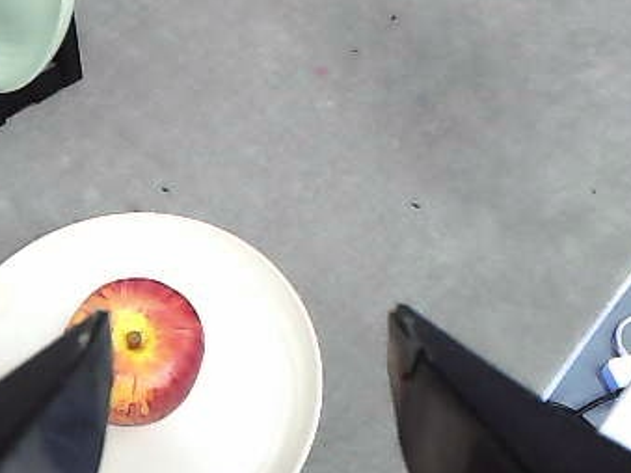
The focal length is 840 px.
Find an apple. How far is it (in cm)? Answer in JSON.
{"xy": [140, 347], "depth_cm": 44.0}
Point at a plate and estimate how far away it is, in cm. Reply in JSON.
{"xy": [239, 462], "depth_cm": 43.9}
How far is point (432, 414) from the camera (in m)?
0.108
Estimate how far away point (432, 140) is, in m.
0.594
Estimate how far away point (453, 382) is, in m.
0.103
